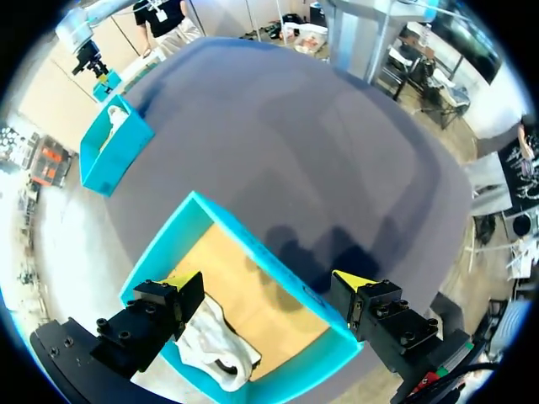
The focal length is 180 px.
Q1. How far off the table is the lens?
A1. 37.8 centimeters

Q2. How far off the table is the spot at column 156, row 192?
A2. 0.0 centimeters

